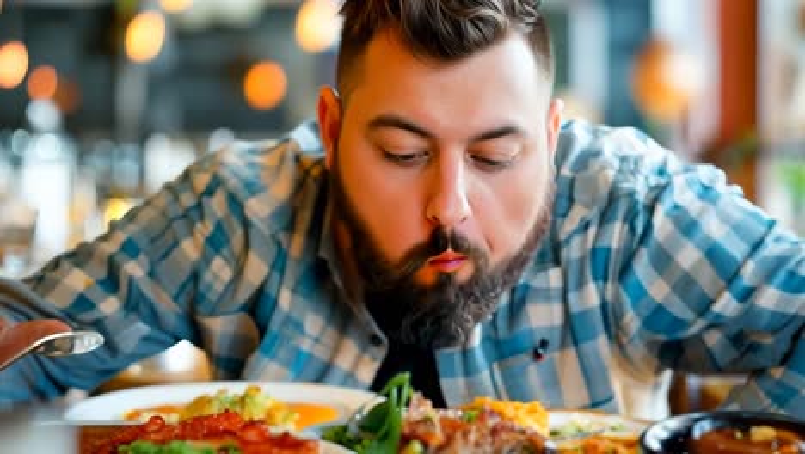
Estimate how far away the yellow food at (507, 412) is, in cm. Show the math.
Edges: (462, 407), (549, 435)
Real size ≈ 5.8 cm
Size in the image = √((549 - 462)² + (435 - 407)²) = 91 px
Focal length ≈ 1830 px
Distance = focal length · real size / size in the image = 1830 · 5.8 / 91 = 116.6 cm
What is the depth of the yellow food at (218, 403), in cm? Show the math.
Edges: (132, 409), (334, 419)
Real size ≈ 13.8 cm
Size in the image = √((334 - 132)² + (419 - 409)²) = 202 px
Distance = focal length · real size / size in the image = 1830 · 13.8 / 202 = 125.0 cm
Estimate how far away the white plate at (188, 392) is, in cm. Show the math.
Edges: (78, 402), (368, 400)
Real size ≈ 20.7 cm
Size in the image = √((368 - 78)² + (402 - 400)²) = 290 px
Distance = focal length · real size / size in the image = 1830 · 20.7 / 290 = 130.6 cm
